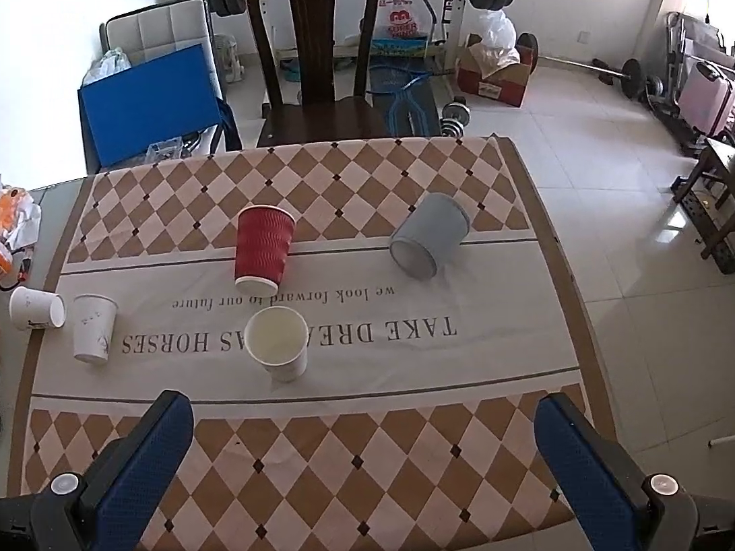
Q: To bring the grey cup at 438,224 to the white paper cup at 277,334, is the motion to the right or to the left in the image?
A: Left.
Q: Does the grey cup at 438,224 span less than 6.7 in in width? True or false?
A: True.
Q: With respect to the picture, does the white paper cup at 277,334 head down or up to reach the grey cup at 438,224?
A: Up.
